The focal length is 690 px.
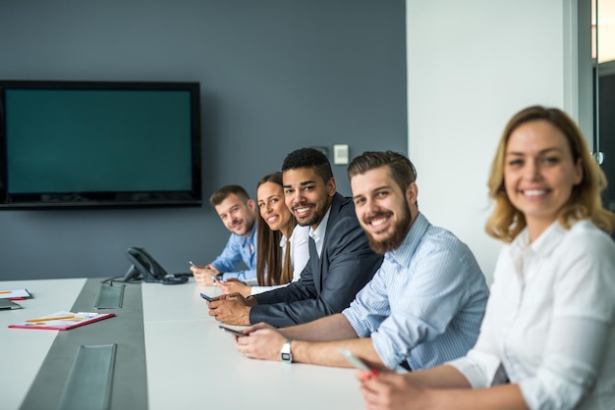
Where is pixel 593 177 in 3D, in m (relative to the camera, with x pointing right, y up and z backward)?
(0.57, 0.06, -1.38)

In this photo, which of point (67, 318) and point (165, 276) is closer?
point (67, 318)

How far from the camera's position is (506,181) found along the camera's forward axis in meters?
1.46

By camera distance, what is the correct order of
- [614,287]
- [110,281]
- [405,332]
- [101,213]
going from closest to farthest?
[614,287] < [405,332] < [110,281] < [101,213]

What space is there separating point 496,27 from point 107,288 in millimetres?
2956

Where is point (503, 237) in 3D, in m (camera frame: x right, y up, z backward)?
(0.44, -0.07, -1.55)

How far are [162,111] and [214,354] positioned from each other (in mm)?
3350

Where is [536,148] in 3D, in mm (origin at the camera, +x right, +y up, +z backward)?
(463, 114, -1394)

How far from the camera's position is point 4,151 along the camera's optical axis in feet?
16.2

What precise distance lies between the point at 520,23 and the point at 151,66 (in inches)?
105

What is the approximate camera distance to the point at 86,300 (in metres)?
3.23

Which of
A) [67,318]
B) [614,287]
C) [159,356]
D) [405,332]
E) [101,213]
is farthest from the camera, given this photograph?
[101,213]

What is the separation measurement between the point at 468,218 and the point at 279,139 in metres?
1.57

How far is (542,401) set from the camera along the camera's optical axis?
1.29 m

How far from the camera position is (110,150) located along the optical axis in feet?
16.6

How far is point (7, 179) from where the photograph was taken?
4.95 m

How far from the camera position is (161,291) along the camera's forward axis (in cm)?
354

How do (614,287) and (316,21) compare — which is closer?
(614,287)

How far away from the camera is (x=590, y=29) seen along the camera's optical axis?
3842 millimetres

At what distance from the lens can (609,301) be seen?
126 centimetres

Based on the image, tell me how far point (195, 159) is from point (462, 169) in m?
1.98

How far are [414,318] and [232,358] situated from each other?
58cm

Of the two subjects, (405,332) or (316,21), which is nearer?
(405,332)
